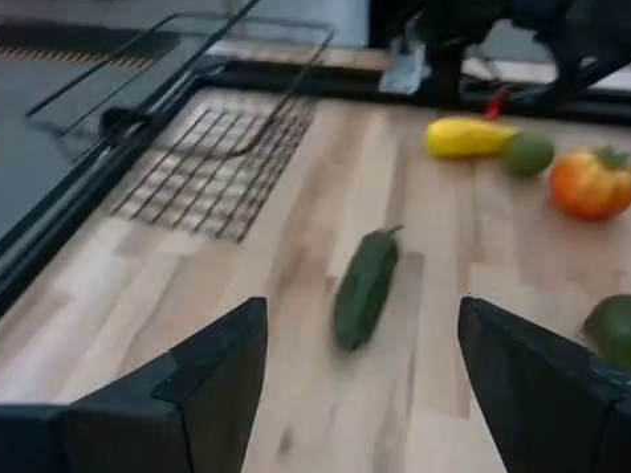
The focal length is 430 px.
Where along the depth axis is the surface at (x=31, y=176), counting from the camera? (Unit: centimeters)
193.6 centimeters

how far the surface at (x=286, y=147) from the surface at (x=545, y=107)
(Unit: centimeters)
35.5 centimeters

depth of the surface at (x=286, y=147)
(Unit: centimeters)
55.1 centimeters

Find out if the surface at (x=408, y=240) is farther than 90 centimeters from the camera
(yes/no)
no

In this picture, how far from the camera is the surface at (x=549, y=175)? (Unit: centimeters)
49.7 centimeters

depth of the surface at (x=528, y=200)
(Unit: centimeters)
46.8 centimeters

